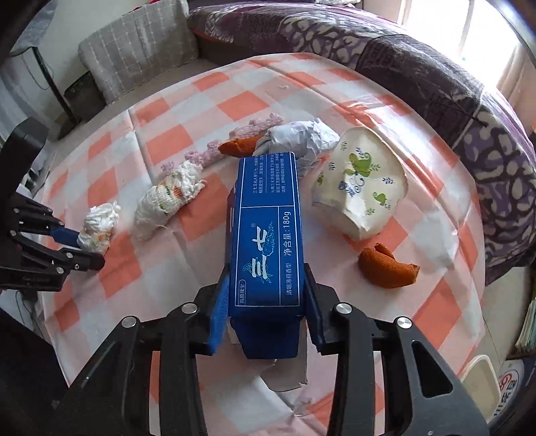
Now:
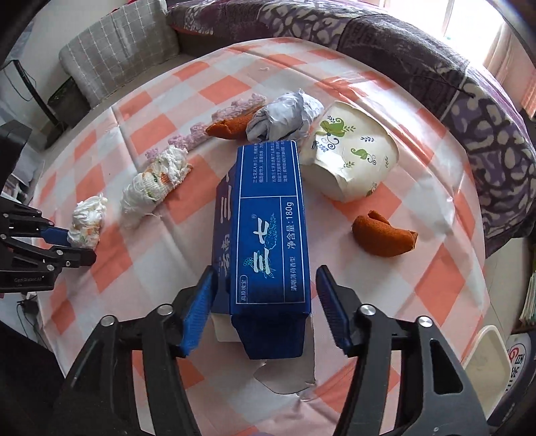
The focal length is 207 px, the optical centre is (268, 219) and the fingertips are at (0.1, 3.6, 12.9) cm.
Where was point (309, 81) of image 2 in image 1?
[327, 103]
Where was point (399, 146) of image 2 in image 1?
[409, 177]
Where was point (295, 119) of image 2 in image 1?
[300, 145]
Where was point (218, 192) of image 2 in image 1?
[228, 206]
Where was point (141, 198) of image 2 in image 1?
[153, 209]
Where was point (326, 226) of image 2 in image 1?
[336, 259]
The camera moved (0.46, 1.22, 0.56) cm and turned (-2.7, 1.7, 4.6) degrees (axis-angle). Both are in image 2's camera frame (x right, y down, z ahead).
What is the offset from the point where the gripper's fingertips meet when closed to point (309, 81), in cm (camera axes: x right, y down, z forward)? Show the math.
Match in image 1: (327, 103)
Lens distortion: too large to triangulate
Estimated depth ≈ 22.5 cm
Right of the camera ≈ 5.4 cm
Down from the camera ≈ -18.1 cm
Offset = (right, down, depth) - fingertips = (5.4, -18.1, 22.5) - (0.1, 3.6, 12.9) = (5.3, -21.7, 9.6) cm
Between the fingers? no
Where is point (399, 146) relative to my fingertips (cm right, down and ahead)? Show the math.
Match in image 1: (409, 177)
Lens distortion: too large to triangulate
Estimated depth ≈ 18.1 cm
Right of the camera ≈ 14.2 cm
Down from the camera ≈ -7.9 cm
Offset = (right, down, depth) - fingertips = (14.2, -7.9, 18.1) - (0.1, 3.6, 12.9) = (14.1, -11.5, 5.2) cm
Between the fingers? no
